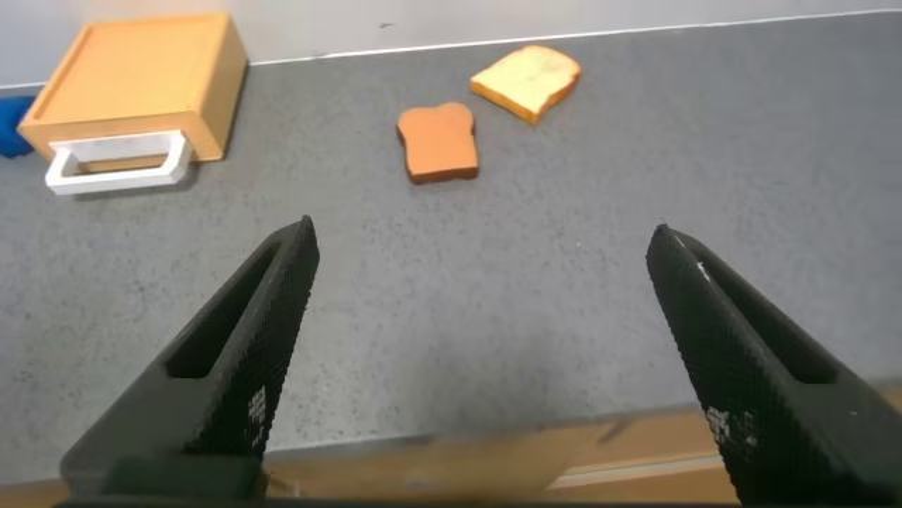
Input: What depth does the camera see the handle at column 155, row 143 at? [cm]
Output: It's about 52.7 centimeters away.
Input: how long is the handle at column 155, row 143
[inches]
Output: 6.0 inches, roughly.
